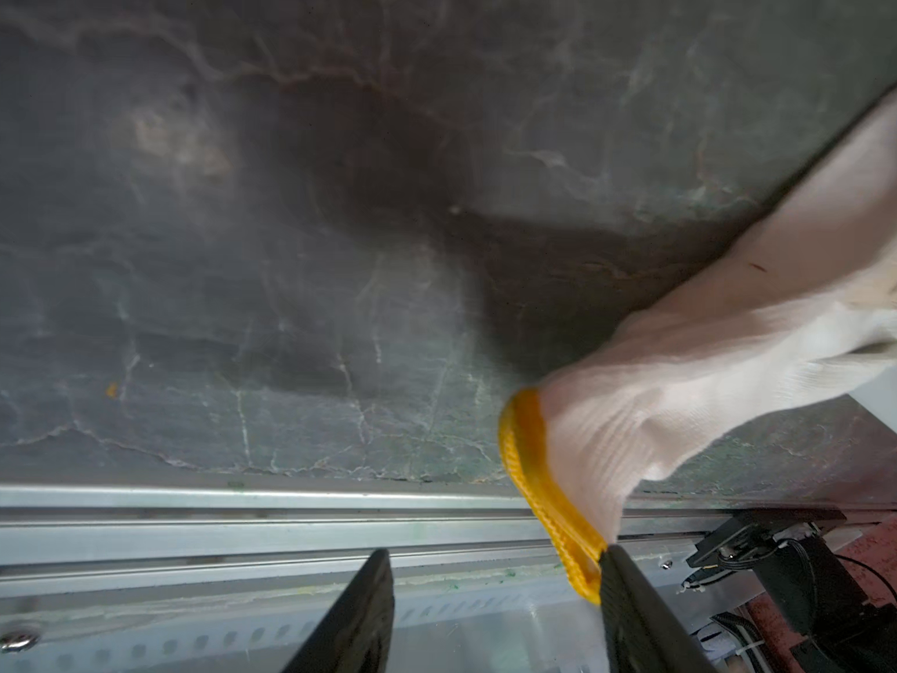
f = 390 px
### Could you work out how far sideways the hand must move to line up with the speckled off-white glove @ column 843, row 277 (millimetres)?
89 right

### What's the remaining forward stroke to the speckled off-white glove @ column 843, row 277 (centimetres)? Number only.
3.5

